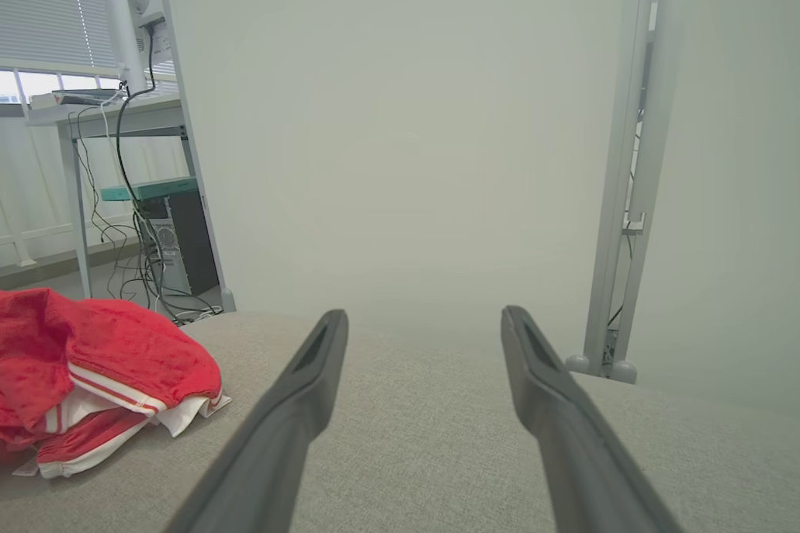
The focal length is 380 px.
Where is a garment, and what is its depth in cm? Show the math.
Position in the image: (77, 361)
Endpoints: (9, 291), (79, 472)
Span in the image = sqrt((79 - 9)^2 + (472 - 291)^2) = 194 px
Real span: about 14.7 cm
Distance from the camera = focal length * real span / span in the image = 380 * 14.7 / 194 = 28.8 cm
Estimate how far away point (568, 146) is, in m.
0.60
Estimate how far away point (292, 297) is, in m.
0.97
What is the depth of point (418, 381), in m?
0.40
